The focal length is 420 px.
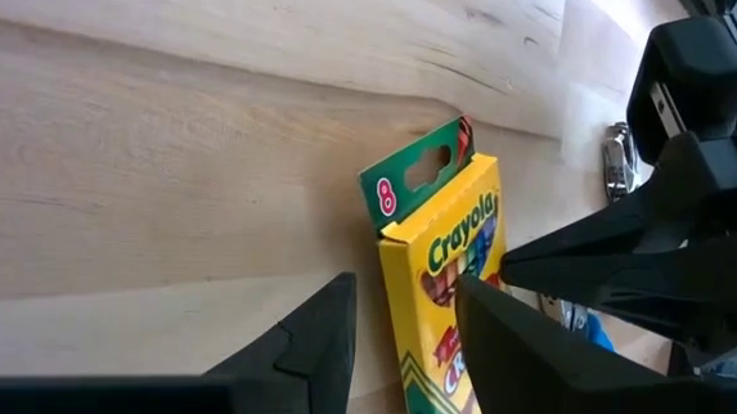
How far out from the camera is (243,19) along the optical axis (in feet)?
0.32

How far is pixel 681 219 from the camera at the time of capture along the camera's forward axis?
0.15m

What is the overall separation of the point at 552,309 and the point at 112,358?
0.20 metres

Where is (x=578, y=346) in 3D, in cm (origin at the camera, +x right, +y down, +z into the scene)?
(3.4, 2.2, 6.6)

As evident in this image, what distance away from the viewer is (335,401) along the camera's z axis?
7.7 cm

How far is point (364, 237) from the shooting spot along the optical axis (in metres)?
0.13

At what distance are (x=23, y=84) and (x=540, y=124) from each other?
18.9 cm

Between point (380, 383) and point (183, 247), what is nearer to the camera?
point (183, 247)

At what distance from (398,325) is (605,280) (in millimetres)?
78

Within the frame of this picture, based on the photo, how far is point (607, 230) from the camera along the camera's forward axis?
0.15 metres

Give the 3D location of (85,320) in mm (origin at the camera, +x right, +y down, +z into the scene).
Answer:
(-57, 23, 82)

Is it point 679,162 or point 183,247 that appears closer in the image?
point 183,247

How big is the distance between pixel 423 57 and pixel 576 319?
16.3 centimetres

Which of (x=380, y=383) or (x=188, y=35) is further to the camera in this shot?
(x=380, y=383)

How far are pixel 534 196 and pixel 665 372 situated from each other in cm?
38.4

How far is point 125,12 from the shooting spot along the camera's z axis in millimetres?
82

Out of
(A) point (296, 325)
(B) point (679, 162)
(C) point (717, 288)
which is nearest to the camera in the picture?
(A) point (296, 325)

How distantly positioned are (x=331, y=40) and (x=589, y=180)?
19.2 cm

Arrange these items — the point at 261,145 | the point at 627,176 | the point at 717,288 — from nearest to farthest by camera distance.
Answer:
the point at 261,145, the point at 717,288, the point at 627,176

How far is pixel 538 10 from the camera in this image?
0.601 ft

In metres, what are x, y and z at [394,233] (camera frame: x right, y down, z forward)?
(0.007, 0.008, 0.118)

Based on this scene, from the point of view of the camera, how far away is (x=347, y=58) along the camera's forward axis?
0.12 meters

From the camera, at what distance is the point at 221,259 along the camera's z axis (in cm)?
10.0
